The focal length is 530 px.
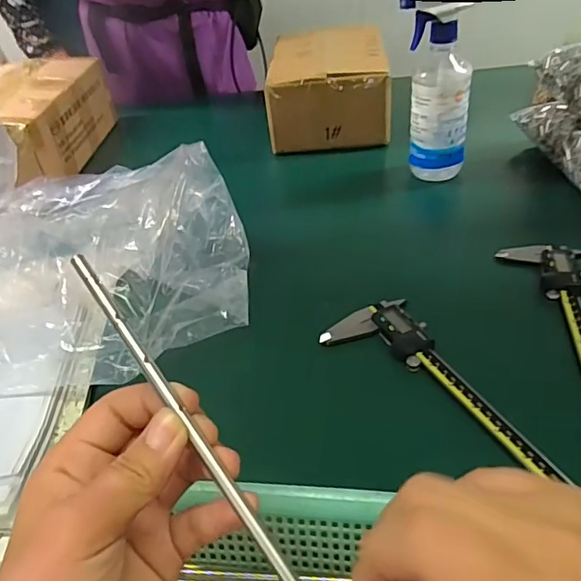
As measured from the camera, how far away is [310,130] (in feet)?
2.585

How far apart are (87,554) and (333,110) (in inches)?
27.96

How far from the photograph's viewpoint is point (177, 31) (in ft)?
3.309

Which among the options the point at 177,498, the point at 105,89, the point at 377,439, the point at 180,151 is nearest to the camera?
the point at 177,498

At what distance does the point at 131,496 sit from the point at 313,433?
29.4 cm

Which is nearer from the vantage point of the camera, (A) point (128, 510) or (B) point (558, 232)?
(A) point (128, 510)

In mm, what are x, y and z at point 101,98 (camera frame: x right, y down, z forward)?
(-336, -342, 935)

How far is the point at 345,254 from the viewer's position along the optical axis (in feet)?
2.689

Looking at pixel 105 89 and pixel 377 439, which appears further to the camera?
pixel 105 89

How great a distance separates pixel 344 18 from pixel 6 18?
2.696ft

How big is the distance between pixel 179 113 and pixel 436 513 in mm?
1071

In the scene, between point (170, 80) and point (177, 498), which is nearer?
point (177, 498)

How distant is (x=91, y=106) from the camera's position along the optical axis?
897 millimetres

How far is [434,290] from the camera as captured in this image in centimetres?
78.2

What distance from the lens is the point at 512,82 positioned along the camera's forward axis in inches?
37.09

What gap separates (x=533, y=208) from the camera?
0.706m

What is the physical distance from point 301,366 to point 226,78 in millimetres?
799

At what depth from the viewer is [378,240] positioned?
2.662 feet

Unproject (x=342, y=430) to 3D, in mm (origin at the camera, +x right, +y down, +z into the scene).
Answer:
(45, 120, 450)

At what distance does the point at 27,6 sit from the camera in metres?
1.283

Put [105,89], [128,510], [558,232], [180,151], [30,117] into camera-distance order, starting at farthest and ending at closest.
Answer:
[105,89] → [30,117] → [558,232] → [180,151] → [128,510]

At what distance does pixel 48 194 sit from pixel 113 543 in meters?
0.657

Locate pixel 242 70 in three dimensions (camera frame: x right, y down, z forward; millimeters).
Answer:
(-100, -454, 1084)
